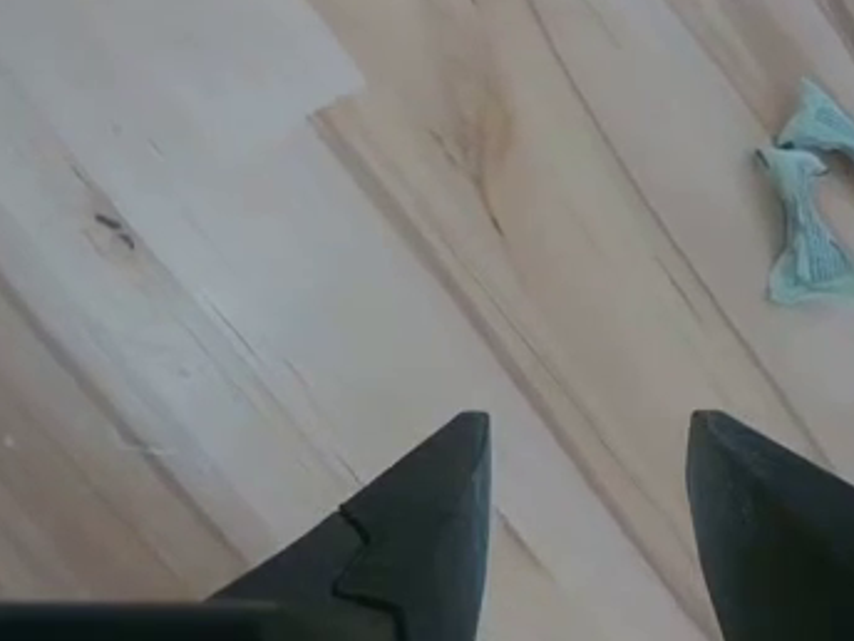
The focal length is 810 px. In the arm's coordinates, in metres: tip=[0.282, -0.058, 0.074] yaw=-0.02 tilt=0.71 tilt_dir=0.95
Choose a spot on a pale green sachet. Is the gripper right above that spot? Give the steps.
Pale green sachet: pixel (818, 274)
Spot straight below the gripper: (386, 453)
Gap right in the picture ≈ 0.142 m
Gap up in the picture ≈ 0.059 m
Picture right, in the arm's axes = (cos(yaw), sin(yaw)) = (cos(-0.02), sin(-0.02)) = (1.000, -0.020)
Picture up, in the arm's axes = (-sin(yaw), cos(yaw)) = (0.020, 1.000)
Move = gap right × picture right + gap up × picture up = 0.142 × (1.000, -0.020) + 0.059 × (0.020, 1.000) = (0.143, 0.056) m
New position = tip + move = (0.282, -0.058) + (0.143, 0.056) = (0.425, -0.002) m
Distance to move = √(0.143² + 0.056²) = 0.154 m
Lined up (within 0.02 m)? 0.154 ≥ 0.02, so no
